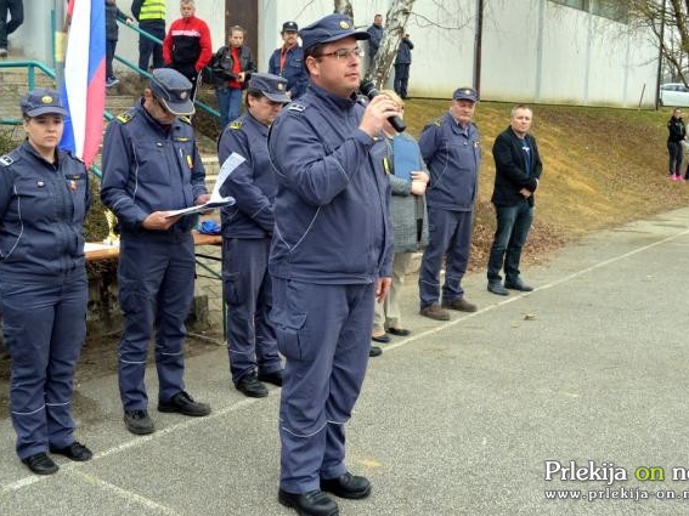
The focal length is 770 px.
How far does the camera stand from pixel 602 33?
2902 cm

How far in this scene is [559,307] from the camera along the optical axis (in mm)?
7521

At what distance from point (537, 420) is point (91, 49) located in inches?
159

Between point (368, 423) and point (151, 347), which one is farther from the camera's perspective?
point (151, 347)

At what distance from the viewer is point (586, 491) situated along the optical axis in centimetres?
375

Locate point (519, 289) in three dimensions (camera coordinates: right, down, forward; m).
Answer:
(1.88, 0.34, 8.31)

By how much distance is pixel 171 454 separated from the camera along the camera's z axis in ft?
13.3

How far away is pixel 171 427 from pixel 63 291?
108cm

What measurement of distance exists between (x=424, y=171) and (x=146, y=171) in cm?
261

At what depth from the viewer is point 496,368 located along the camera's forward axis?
5599 mm

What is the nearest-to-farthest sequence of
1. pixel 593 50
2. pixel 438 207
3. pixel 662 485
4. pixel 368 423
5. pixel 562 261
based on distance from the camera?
pixel 662 485 < pixel 368 423 < pixel 438 207 < pixel 562 261 < pixel 593 50

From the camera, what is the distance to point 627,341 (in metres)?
6.32

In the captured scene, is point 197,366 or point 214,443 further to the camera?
point 197,366

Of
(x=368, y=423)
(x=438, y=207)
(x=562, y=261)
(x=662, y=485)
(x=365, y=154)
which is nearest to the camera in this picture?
(x=365, y=154)

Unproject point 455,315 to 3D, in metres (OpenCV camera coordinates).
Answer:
(1.03, 0.53, 7.22)

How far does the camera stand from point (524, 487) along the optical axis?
12.3 feet

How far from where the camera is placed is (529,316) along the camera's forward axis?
717 centimetres

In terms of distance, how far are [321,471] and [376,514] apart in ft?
1.07

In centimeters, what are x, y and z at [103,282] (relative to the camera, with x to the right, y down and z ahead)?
(-188, 19, 600)

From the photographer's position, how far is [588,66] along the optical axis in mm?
28656

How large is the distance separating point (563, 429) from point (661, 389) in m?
1.12

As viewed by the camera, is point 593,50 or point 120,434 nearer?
point 120,434

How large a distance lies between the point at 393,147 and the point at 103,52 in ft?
7.52
